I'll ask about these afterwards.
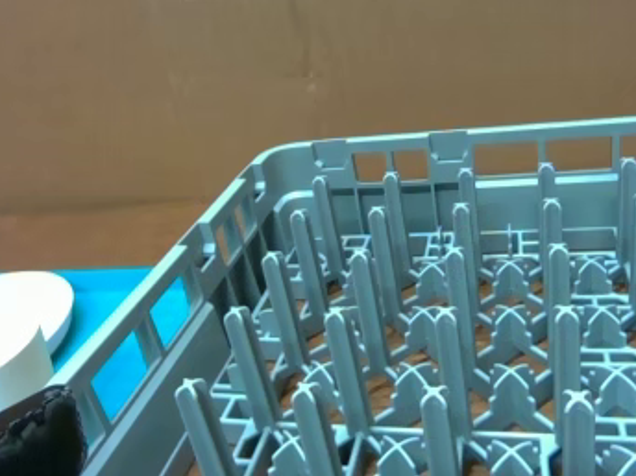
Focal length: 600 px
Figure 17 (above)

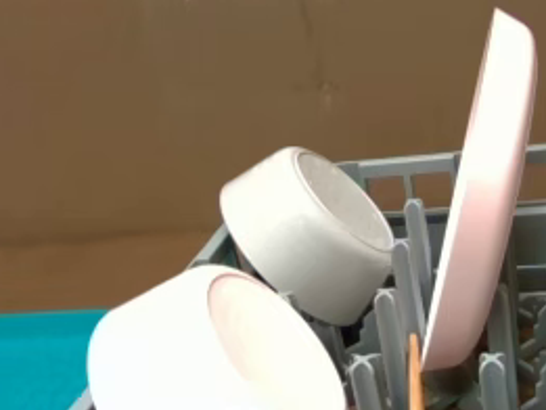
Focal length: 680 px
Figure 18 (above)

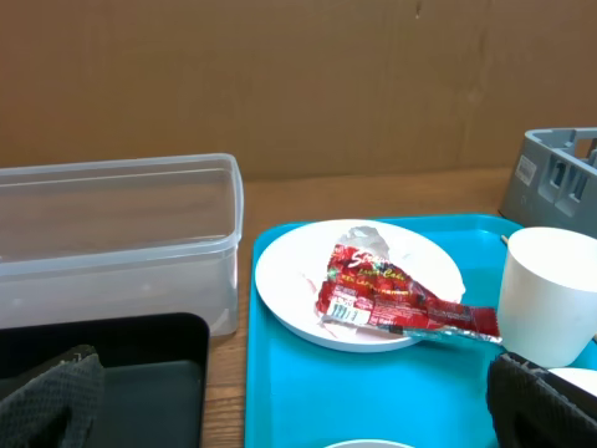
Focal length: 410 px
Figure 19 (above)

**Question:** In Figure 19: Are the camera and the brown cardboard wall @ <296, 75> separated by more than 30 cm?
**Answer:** yes

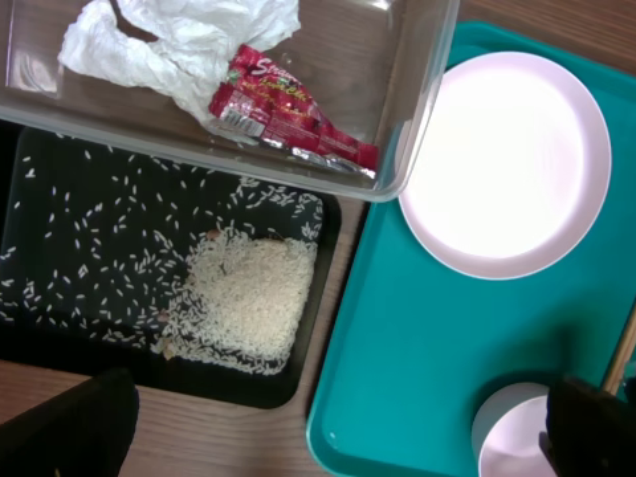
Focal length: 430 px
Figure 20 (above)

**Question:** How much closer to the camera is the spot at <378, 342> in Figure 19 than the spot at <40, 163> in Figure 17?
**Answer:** 44.2 cm

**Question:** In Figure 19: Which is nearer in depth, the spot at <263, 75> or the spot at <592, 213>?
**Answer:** the spot at <592, 213>

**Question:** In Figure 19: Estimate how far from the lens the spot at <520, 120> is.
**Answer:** 61.1 cm

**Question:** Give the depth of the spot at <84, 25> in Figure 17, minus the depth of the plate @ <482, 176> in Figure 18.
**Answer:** 36.3 cm

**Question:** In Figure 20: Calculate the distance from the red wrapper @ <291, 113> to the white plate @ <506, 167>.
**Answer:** 19.0 cm

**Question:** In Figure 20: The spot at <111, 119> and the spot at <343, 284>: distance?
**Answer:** 22.7 cm

